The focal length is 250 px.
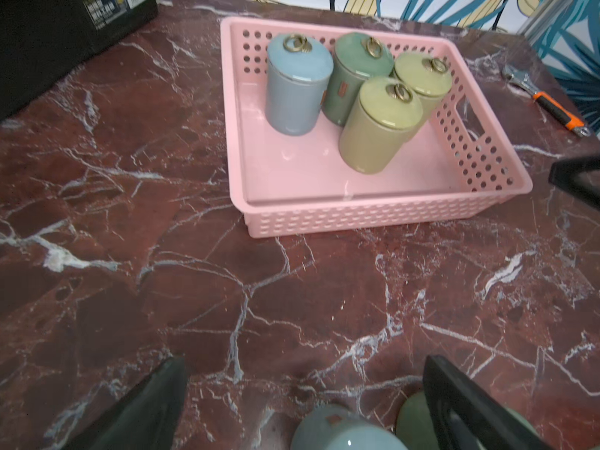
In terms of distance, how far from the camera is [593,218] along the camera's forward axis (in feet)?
1.33

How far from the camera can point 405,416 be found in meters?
0.24

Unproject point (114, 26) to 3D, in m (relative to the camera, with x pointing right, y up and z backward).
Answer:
(-0.259, 0.261, -0.356)

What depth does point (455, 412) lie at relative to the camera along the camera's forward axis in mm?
78

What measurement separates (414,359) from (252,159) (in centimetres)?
29.3

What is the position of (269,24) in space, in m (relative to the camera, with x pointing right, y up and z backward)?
(-0.039, 0.240, -0.321)

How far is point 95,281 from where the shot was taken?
0.25 metres

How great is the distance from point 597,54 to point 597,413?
678mm

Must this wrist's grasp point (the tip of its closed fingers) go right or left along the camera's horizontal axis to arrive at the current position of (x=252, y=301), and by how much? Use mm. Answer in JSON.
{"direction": "left", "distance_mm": 51}

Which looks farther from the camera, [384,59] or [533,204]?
[533,204]

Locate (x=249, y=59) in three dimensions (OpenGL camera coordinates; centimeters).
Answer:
(-7.0, 21.8, -35.4)

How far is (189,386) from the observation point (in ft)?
0.76

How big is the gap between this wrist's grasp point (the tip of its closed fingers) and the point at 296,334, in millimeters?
176

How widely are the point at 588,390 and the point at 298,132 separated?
18.16 inches

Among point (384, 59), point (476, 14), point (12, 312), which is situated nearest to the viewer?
point (12, 312)

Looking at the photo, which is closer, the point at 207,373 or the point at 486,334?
the point at 207,373

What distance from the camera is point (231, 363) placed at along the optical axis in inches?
9.55

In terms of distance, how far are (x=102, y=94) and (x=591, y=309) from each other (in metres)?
0.71

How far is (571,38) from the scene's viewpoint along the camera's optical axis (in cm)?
57.4

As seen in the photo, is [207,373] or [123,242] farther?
[123,242]

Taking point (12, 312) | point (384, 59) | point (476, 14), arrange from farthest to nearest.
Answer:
point (476, 14) → point (384, 59) → point (12, 312)

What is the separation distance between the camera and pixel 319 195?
1.086 ft

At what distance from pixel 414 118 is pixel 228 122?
0.674ft

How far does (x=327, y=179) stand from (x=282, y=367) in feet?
0.71

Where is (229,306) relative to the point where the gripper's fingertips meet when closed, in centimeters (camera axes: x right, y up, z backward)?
(-7.4, -2.8, -16.6)

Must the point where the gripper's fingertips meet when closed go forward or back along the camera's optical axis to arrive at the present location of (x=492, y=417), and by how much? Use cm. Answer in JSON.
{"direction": "back", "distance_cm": 3.2}

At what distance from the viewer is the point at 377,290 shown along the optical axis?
0.29 meters
